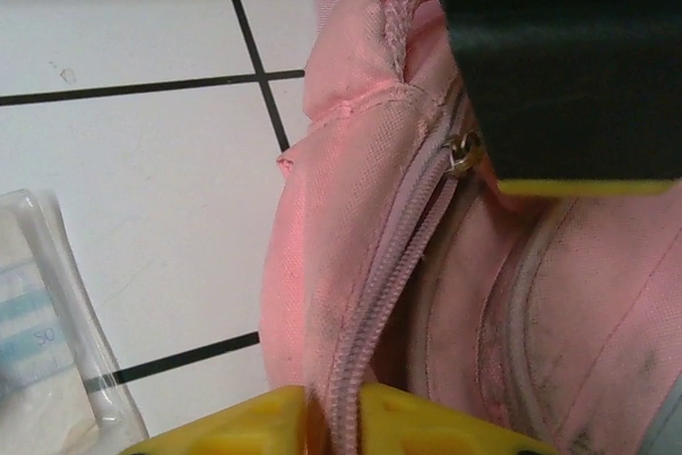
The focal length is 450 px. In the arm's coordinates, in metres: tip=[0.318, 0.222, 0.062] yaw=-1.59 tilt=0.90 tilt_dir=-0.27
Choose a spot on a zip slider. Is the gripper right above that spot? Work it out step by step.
Zip slider: at (462, 163)
Spot straight below the gripper: (329, 407)
Gap right in the picture ≈ 0.032 m
Gap up in the picture ≈ 0.058 m
Picture right, in the arm's axes = (cos(yaw), sin(yaw)) = (cos(-1.59), sin(-1.59)) = (-0.019, -1.000)
Picture up, in the arm's axes = (-sin(yaw), cos(yaw)) = (1.000, -0.019)
Move = gap right × picture right + gap up × picture up = 0.032 × (-0.019, -1.000) + 0.058 × (1.000, -0.019) = (0.057, -0.033) m
Target = tip + move = (0.318, 0.222) + (0.057, -0.033) = (0.375, 0.189) m
Length of the move = √(0.057² + (-0.033)²) = 0.066 m
Lined up (within 0.02 m)? 0.066 ≥ 0.02, so no
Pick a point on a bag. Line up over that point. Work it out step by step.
Bag: at (529, 316)
Spot straight below the gripper: (329, 407)
Gap right in the picture ≈ 0.063 m
Gap up in the picture ≈ 0.025 m
Picture right, in the arm's axes = (cos(yaw), sin(yaw)) = (cos(-1.59), sin(-1.59)) = (-0.019, -1.000)
Picture up, in the arm's axes = (-sin(yaw), cos(yaw)) = (1.000, -0.019)
Move = gap right × picture right + gap up × picture up = 0.063 × (-0.019, -1.000) + 0.025 × (1.000, -0.019) = (0.024, -0.063) m
Target = tip + move = (0.318, 0.222) + (0.024, -0.063) = (0.342, 0.159) m
Length of the move = √(0.024² + (-0.063)²) = 0.067 m
Lined up to begin with (within 0.02 m)? 0.067 ≥ 0.02, so no
